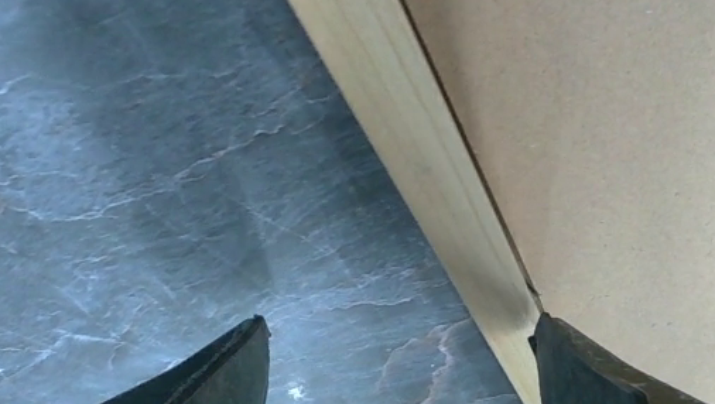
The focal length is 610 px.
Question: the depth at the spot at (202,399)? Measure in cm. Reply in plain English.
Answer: Relative to the camera, the spot at (202,399) sits at a depth of 10.0 centimetres.

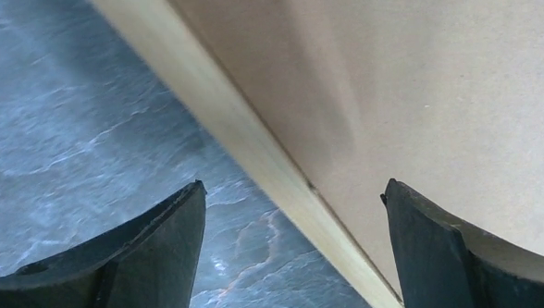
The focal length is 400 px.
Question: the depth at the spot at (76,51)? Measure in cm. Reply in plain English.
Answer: Relative to the camera, the spot at (76,51) sits at a depth of 13.0 centimetres.

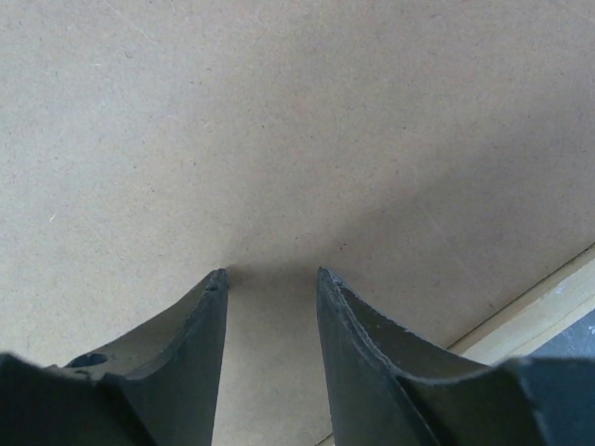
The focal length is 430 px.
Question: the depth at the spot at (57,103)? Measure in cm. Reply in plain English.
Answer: Relative to the camera, the spot at (57,103) sits at a depth of 14.1 centimetres.

